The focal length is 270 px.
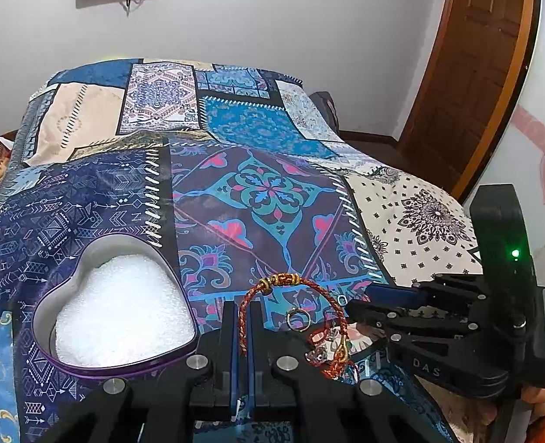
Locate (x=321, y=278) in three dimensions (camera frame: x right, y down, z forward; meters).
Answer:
(0.043, 0.049, 0.229)

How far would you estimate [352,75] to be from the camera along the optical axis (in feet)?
5.112

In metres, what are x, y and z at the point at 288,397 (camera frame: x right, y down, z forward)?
(0.006, 0.049, 0.063)

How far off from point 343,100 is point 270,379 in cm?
191.6

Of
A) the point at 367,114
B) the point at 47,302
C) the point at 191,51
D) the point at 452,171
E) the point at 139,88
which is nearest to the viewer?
the point at 47,302

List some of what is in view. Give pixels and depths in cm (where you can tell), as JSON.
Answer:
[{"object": "braided bracelet", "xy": [286, 282]}, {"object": "bed", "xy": [256, 197], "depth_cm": 24.9}]

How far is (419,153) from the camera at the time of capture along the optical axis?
185.1 cm

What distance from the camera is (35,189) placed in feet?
0.630

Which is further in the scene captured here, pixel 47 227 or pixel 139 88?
pixel 139 88

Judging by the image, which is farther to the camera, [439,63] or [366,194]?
[439,63]

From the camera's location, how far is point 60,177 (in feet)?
0.669

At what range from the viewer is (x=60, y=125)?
0.373m

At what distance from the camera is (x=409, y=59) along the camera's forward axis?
62.33 inches

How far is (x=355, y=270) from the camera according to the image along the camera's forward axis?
248 mm

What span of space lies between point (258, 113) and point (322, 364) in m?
0.573

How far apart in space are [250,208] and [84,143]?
370mm

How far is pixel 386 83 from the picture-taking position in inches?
66.38
